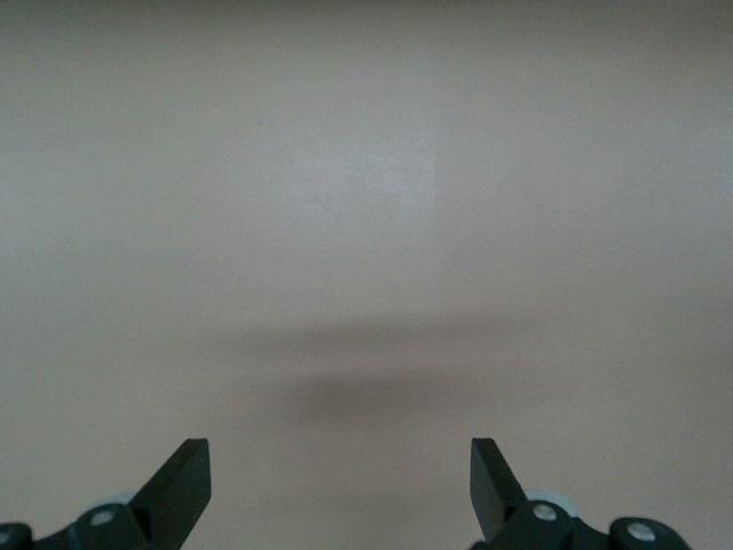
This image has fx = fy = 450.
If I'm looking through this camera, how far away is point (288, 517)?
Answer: about 58.6 centimetres
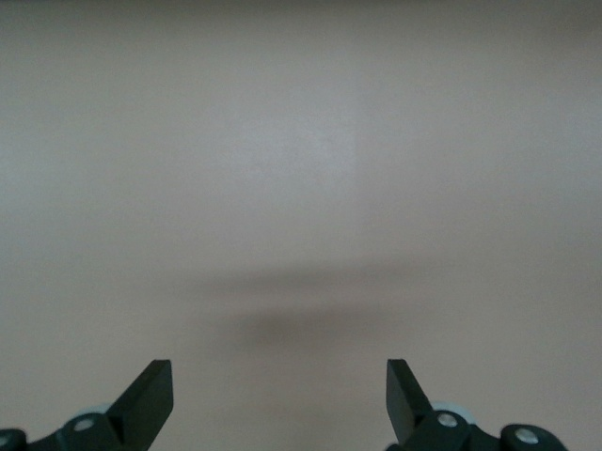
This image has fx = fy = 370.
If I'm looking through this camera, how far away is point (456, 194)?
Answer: about 55.0 centimetres
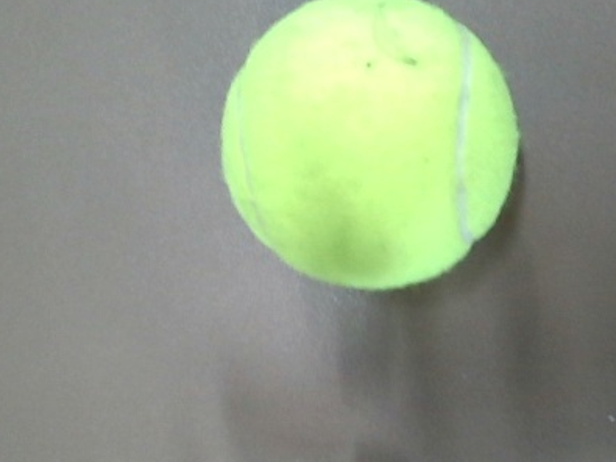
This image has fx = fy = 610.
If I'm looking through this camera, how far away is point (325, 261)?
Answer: about 14.3 centimetres
